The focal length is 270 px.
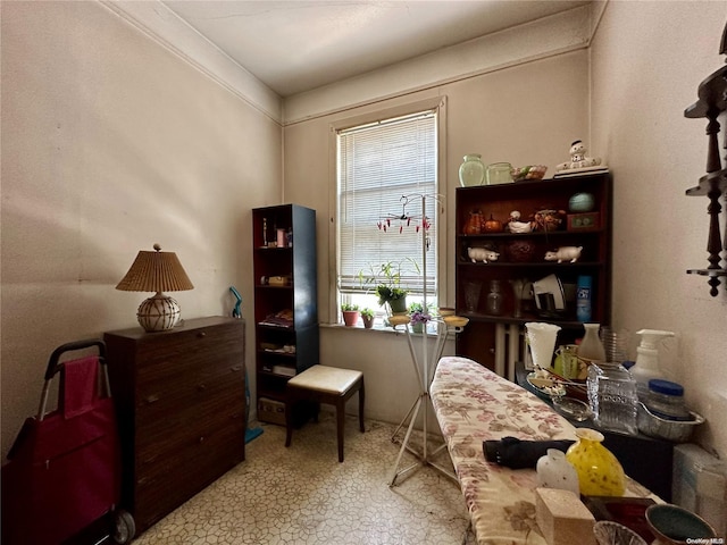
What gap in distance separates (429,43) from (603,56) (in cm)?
122

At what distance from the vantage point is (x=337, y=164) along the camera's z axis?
2.75 m

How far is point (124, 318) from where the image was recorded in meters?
1.73

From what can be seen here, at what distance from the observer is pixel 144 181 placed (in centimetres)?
186

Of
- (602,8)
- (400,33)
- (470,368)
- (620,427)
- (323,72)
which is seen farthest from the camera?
(323,72)

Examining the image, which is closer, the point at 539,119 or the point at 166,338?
the point at 166,338

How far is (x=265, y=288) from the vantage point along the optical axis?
2789 millimetres

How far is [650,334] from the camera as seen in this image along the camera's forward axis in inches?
38.4

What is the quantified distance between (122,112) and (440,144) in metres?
2.27

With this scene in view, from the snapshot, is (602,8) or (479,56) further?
(479,56)

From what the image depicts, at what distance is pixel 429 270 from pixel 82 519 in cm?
251

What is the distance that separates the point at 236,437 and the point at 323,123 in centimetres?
290

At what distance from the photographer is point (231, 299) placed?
2479 mm

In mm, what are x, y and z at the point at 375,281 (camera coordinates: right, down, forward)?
(114, 82, 2619)

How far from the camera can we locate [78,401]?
1.30 meters

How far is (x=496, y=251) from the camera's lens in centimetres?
204

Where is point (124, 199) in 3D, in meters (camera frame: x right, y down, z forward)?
(-1.53, -0.47, 1.75)

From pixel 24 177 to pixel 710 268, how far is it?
2780mm

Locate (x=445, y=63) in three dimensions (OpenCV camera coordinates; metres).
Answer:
(0.69, -1.76, 2.30)

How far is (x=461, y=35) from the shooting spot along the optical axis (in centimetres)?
217

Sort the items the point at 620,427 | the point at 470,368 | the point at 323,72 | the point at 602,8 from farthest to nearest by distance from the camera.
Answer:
the point at 323,72
the point at 602,8
the point at 470,368
the point at 620,427

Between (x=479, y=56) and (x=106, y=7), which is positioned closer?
(x=106, y=7)

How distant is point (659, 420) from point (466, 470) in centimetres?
68
